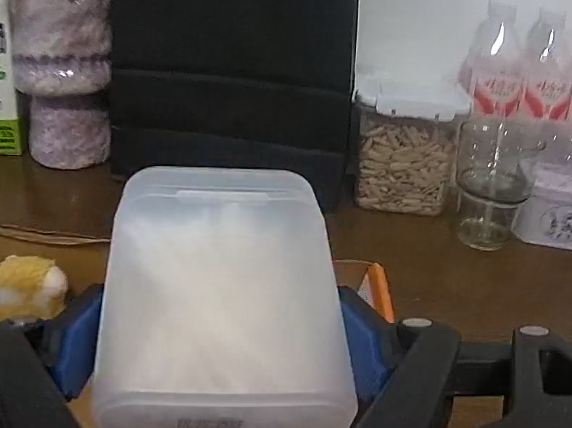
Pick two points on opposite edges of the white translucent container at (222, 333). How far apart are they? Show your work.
True size ≈ 5.3 cm
Edge pixels: (104, 303), (340, 314)
Apparent size = √((340 - 104)² + (314 - 303)²) = 236 px
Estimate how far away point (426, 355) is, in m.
0.081
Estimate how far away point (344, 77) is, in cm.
49.4
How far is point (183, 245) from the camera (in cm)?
13.1
